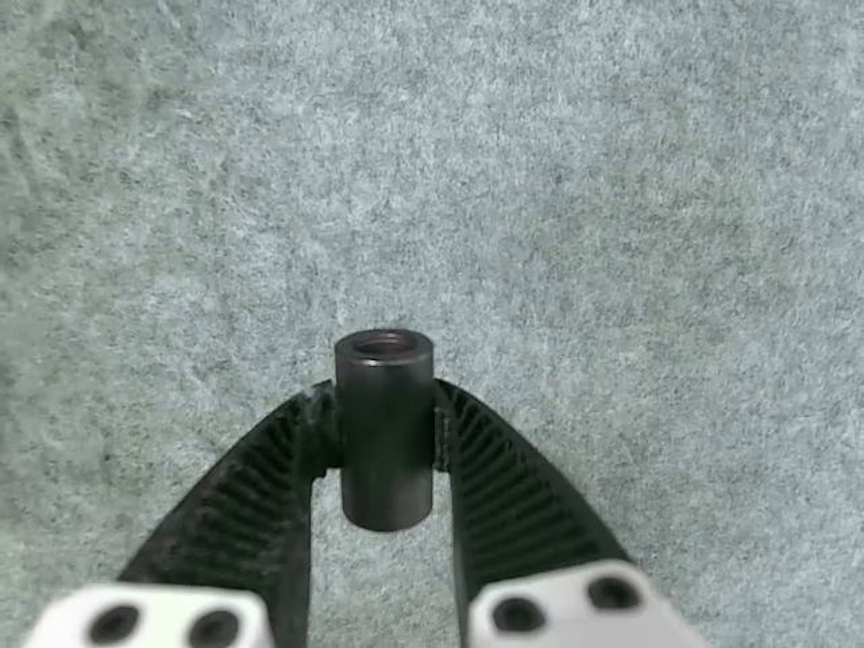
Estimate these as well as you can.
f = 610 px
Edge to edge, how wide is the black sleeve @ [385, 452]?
The black sleeve @ [385, 452]: about 2.0 centimeters.
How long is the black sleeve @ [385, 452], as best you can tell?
Approximately 4.4 centimeters.
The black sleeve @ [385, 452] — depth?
Estimated at 12.6 centimeters.
